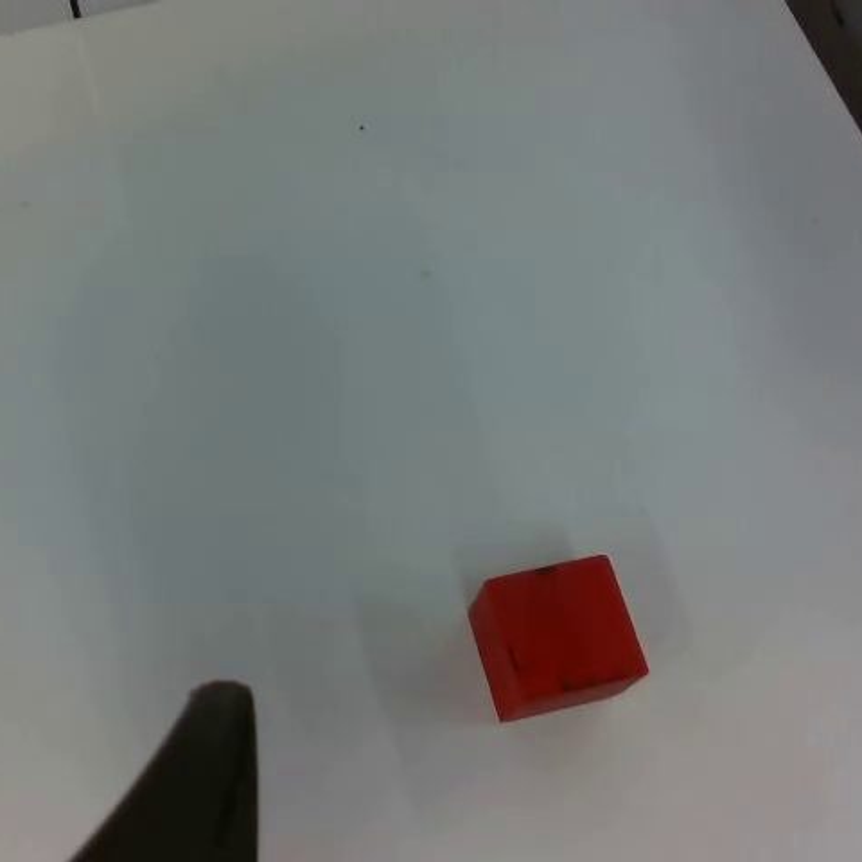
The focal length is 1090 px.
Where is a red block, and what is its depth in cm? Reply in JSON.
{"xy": [554, 633], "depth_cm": 41.5}
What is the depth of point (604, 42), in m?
0.591
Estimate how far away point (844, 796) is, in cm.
43.8
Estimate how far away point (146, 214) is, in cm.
55.1
